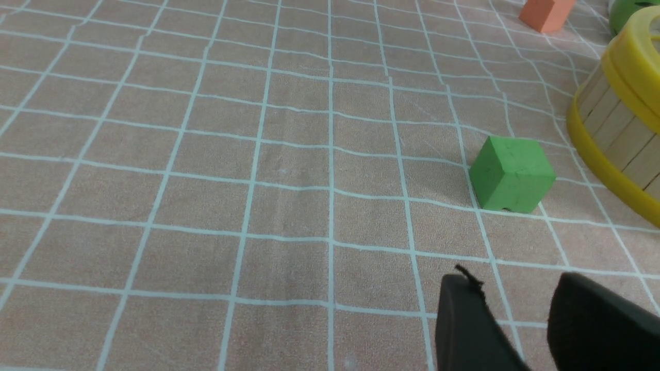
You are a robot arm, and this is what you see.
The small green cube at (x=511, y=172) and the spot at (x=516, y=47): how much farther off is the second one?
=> Approximately 197mm
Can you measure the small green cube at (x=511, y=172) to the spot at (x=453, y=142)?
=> Approximately 79mm
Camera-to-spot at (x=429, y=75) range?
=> Approximately 420mm
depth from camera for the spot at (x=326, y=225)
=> Approximately 279mm
